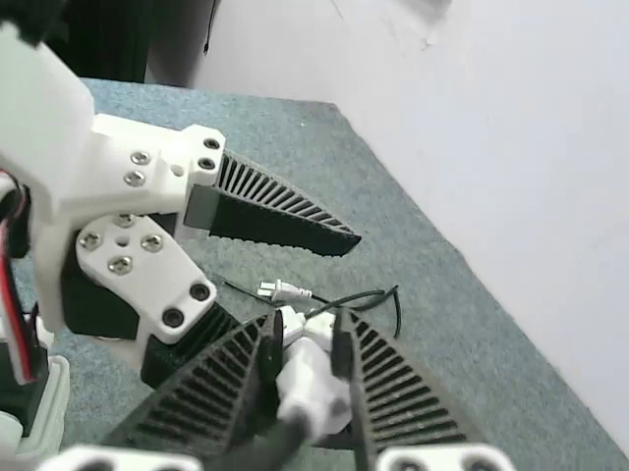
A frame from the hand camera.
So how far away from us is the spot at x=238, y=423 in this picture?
The depth is 85 millimeters.
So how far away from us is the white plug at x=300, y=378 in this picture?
The depth is 114 millimeters.
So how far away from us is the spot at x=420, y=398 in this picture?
The depth is 91 millimeters.
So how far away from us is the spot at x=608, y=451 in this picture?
The depth is 490 millimeters.
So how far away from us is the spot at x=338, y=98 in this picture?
The depth is 794 millimeters.
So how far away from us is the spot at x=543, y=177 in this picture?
The depth is 504 millimeters.
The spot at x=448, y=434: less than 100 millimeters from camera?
yes
